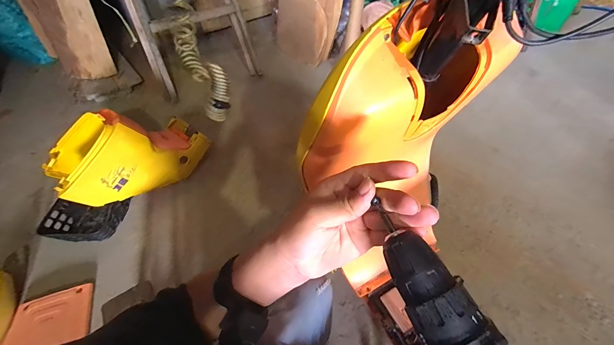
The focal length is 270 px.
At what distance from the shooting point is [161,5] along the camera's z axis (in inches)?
62.64

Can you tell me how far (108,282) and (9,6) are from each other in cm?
201.0

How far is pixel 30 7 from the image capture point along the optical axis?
152.4 centimetres

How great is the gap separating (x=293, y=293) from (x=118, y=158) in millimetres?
836

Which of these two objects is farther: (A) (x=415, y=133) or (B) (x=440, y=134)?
(B) (x=440, y=134)

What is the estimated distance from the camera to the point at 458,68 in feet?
1.007

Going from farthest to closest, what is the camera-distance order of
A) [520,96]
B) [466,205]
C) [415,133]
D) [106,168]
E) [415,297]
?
[520,96], [466,205], [106,168], [415,133], [415,297]

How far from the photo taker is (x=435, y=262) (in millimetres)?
189

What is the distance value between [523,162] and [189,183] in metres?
1.636

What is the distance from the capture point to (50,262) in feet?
3.325

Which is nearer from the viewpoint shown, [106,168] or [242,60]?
[106,168]

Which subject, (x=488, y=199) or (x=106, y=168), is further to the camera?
(x=488, y=199)

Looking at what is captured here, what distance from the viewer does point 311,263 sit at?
26.0 cm

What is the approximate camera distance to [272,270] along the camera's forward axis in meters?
0.276

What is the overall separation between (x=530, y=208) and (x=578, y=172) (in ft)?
1.374

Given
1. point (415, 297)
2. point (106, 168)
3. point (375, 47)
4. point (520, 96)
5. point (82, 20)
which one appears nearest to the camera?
point (415, 297)

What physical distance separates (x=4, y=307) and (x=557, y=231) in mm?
2021

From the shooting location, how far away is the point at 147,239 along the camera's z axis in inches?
43.11

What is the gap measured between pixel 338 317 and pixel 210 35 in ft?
7.483

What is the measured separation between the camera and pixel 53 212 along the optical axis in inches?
42.11

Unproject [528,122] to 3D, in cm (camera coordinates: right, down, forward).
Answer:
(127.3, -28.8, 155.2)

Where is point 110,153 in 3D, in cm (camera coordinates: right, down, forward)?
(-71.8, -6.8, 98.4)

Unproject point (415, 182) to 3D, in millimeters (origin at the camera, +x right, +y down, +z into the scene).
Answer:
(252, 24, 629)
